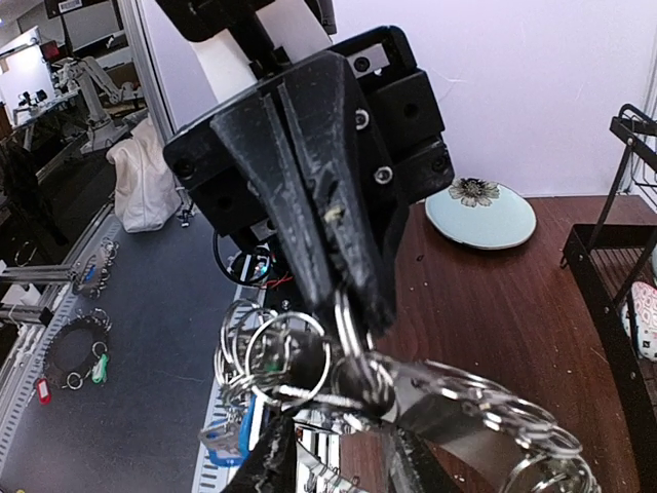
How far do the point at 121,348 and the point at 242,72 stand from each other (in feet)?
1.55

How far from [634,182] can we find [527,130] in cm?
35.5

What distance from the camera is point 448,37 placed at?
1.629 feet

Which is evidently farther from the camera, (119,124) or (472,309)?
(119,124)

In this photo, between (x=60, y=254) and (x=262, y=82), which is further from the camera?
(x=60, y=254)

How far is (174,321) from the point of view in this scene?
467 mm

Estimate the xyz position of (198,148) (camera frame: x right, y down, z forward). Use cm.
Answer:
(-4.6, -3.3, 11.1)

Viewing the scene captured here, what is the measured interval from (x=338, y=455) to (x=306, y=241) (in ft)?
1.10

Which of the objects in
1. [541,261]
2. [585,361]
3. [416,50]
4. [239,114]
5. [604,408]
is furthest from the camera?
[416,50]

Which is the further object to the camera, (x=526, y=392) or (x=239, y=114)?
(x=526, y=392)

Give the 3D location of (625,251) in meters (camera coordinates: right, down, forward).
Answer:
(0.501, 0.013, 0.451)

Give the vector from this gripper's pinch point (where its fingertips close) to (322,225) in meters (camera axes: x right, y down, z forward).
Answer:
(-0.004, -0.058, -0.024)

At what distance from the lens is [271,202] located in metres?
0.07

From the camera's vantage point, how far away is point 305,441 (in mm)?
334

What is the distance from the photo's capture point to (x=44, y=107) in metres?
2.49

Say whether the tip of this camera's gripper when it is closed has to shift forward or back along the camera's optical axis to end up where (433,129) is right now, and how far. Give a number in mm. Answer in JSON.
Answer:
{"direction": "forward", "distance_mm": 34}

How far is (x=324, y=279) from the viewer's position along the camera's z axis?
0.200ft

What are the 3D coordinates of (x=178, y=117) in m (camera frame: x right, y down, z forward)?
(-0.296, -0.240, 0.592)

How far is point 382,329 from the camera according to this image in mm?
66

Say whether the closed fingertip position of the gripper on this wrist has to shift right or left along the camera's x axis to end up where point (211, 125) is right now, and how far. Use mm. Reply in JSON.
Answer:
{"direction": "left", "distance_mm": 39}

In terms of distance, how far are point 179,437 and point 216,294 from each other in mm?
224

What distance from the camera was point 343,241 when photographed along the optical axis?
0.06 m

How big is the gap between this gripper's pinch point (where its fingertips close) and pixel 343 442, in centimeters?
28.3

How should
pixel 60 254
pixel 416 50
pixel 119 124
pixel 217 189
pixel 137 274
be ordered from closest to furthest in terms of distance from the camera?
pixel 217 189 → pixel 416 50 → pixel 137 274 → pixel 119 124 → pixel 60 254

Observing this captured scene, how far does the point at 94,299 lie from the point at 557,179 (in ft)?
3.13

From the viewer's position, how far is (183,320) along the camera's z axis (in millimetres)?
469

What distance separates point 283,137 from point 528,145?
68.2 cm
